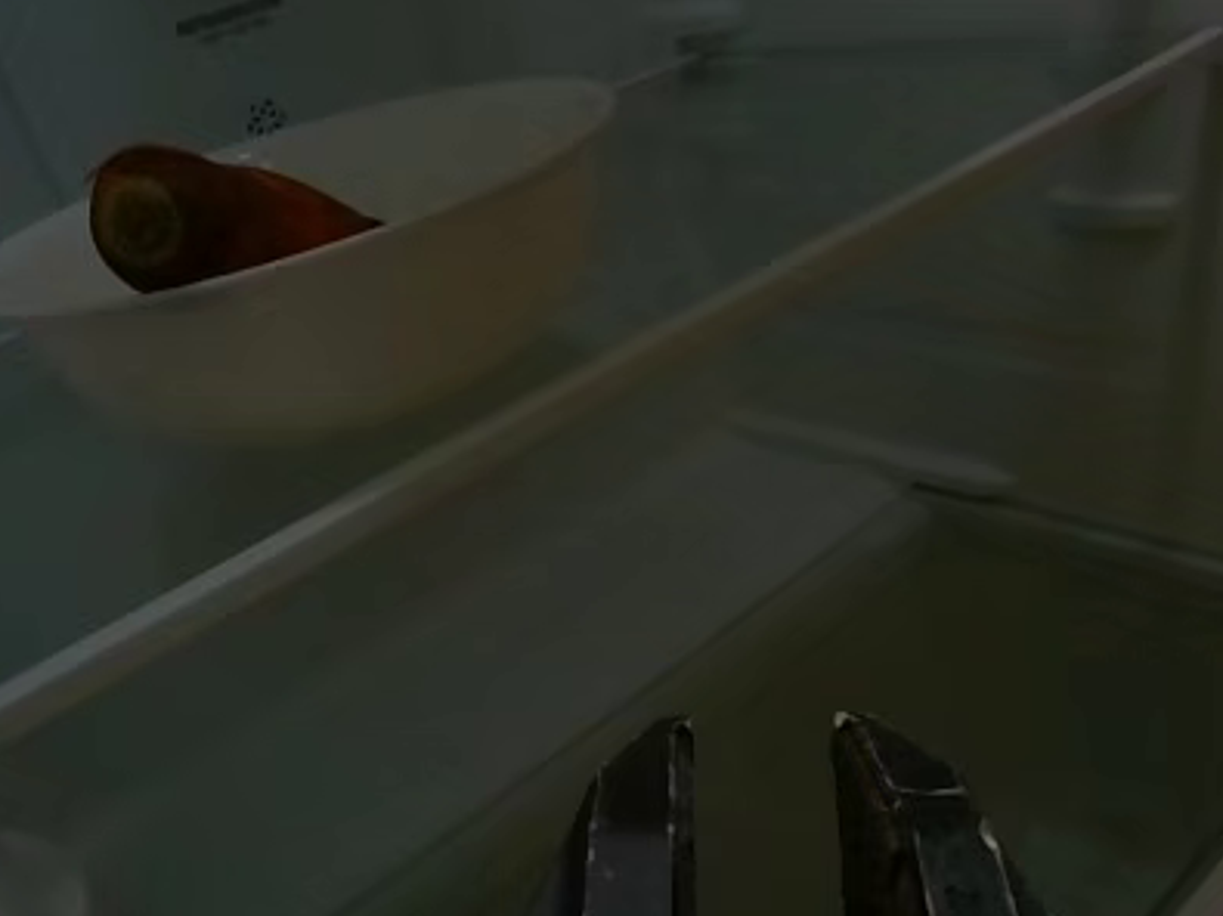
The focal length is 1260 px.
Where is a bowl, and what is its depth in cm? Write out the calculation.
Pixel: (351, 332)
Opposite edges: (56, 368), (593, 188)
Size in pixels = √((593 − 56)² + (368 − 188)²) = 566 px
Real size ≈ 12.6 cm
Depth = focal length × real size / size in pixels = 1260 × 12.6 / 566 = 28.0 cm
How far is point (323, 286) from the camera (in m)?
0.257
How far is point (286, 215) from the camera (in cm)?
27.4
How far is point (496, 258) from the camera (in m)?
0.276
